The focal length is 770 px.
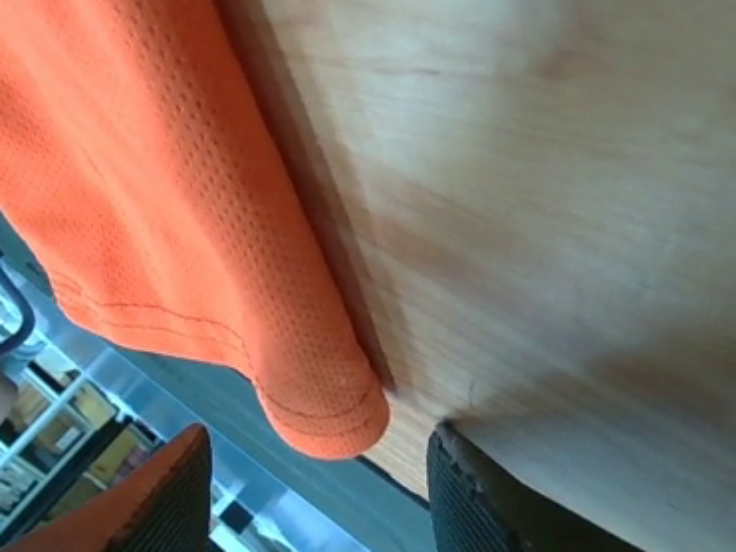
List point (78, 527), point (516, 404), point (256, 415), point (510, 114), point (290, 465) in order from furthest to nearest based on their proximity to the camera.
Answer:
point (290, 465) → point (256, 415) → point (516, 404) → point (78, 527) → point (510, 114)

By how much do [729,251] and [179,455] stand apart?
85 mm

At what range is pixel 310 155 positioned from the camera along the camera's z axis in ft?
0.316

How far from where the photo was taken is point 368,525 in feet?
0.924

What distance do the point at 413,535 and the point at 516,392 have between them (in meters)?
0.147

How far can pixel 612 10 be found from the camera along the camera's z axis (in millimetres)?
52

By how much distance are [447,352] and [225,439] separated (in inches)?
10.77

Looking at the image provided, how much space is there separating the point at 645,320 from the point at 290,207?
0.165 feet

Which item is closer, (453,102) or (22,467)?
(453,102)

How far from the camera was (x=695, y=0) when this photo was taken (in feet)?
0.155

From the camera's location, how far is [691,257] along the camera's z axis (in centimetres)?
6.4

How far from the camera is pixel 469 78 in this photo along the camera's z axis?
0.216 feet

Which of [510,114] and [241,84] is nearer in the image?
[510,114]

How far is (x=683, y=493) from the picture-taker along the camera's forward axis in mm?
97

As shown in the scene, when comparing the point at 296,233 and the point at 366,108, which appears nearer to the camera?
the point at 366,108

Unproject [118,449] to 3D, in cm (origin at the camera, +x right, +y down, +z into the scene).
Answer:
(-185.2, 128.5, 553.0)

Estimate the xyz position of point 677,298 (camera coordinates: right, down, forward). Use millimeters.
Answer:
(27, 2, 69)

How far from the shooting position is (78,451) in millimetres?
5345

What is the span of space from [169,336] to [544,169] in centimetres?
11.8

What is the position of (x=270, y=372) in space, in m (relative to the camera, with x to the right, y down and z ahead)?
(-0.017, 0.016, 0.130)

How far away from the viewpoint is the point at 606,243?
70 millimetres

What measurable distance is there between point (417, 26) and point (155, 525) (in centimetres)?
6.6

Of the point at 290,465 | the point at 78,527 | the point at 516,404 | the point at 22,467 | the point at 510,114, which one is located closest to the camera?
the point at 510,114
